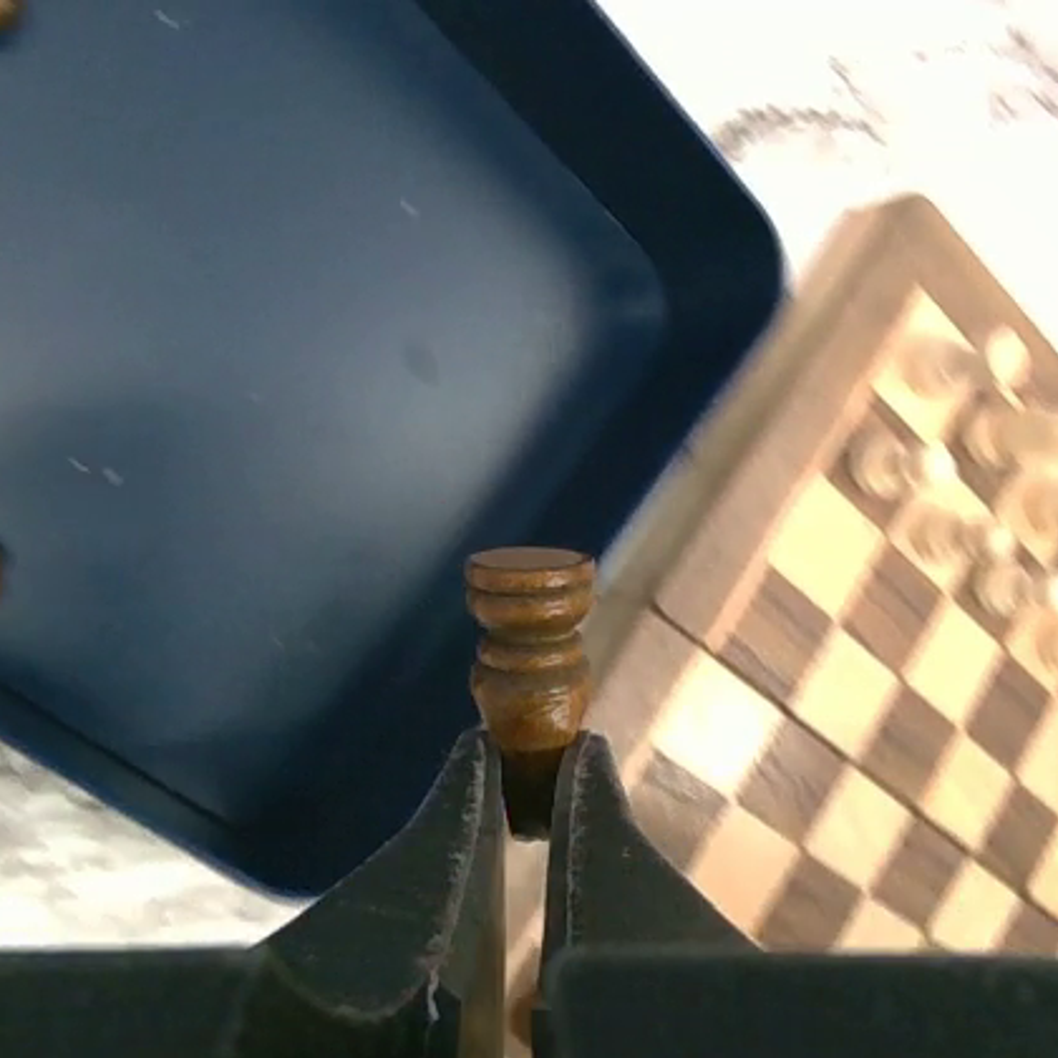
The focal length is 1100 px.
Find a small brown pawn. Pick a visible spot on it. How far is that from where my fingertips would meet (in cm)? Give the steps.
Where the fingertips would meet: at (538, 756), depth ≈ 14.9 cm
Small brown pawn: at (525, 580), depth ≈ 13.4 cm
Forward = object depth - fingertip depth = 13.4 - 14.9 = -1.5 cm
Right of the fingertips ≈ -0.1 cm
Down from the fingertips ≈ -2.3 cm
Straight-line distance = √(forward² + right² + down²) = √((-1.5)² + (-0.1)² + (-2.3)²) = 2.7 cm
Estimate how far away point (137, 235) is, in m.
0.239
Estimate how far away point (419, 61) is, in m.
0.262
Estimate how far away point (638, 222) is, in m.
0.284
